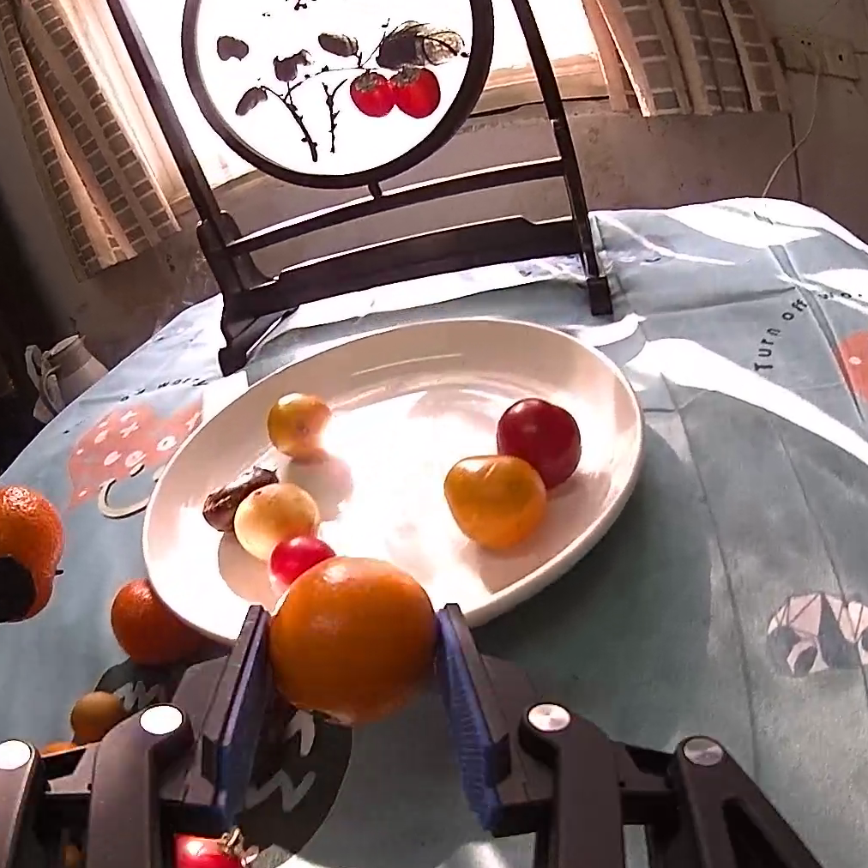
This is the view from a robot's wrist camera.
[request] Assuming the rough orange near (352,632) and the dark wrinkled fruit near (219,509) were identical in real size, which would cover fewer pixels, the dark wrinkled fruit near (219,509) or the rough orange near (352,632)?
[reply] The dark wrinkled fruit
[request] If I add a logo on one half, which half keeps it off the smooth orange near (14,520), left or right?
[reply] Right
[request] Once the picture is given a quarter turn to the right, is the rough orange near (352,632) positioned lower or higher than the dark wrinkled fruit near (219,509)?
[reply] Lower
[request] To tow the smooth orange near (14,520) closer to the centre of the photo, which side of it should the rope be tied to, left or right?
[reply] Right
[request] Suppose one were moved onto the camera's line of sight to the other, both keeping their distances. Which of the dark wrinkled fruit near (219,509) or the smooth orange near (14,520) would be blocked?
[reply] The dark wrinkled fruit
